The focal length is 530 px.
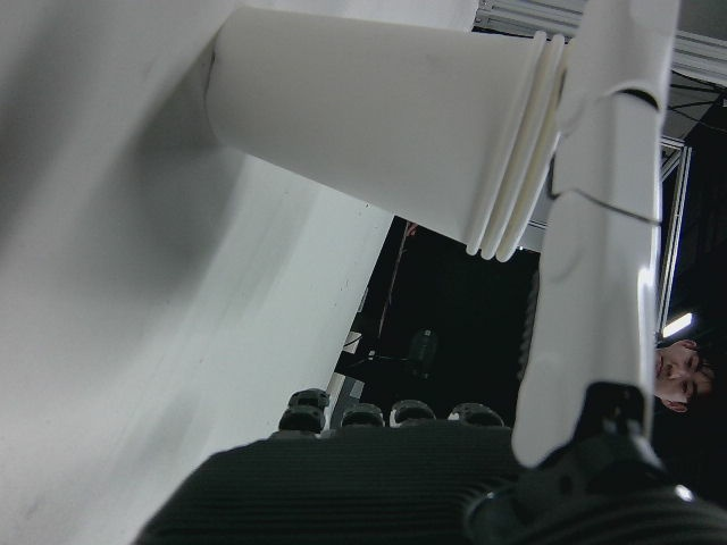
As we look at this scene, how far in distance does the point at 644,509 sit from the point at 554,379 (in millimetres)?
21

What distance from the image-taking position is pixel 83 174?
143 millimetres

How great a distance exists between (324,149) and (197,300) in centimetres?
9.5

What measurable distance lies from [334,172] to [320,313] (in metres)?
0.289

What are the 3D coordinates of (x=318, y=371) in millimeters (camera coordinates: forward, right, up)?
(538, -48, -98)

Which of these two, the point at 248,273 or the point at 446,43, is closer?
the point at 446,43

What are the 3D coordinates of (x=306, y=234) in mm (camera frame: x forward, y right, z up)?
(352, -40, 28)

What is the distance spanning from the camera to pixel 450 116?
15.9 cm

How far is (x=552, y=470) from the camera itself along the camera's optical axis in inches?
3.10

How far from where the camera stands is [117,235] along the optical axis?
0.543 feet

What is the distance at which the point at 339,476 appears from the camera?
9.0cm

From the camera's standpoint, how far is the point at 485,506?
83 mm

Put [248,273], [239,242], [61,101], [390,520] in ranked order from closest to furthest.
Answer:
[390,520] → [61,101] → [239,242] → [248,273]

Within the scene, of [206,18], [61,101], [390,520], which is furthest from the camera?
[206,18]

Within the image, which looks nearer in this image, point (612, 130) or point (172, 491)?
point (612, 130)

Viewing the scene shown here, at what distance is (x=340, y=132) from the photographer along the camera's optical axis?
174mm

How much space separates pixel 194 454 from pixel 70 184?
0.618ft

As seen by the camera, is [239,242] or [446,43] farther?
[239,242]

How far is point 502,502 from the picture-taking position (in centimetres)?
8.3

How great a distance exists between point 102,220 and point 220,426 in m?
0.185

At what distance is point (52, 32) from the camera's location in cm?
12.0

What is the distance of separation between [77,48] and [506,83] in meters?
0.115

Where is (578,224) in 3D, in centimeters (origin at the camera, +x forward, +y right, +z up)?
(8.6, 3.5, 0.8)
